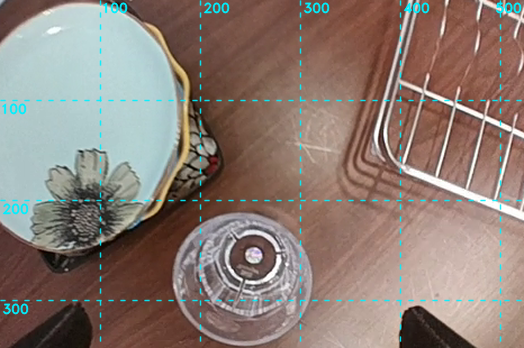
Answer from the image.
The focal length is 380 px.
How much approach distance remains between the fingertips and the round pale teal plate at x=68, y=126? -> 191 millimetres
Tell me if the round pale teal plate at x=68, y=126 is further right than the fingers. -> no
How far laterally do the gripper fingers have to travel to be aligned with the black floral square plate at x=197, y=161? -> 37 millimetres to the left
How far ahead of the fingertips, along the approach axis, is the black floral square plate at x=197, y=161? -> 200 millimetres
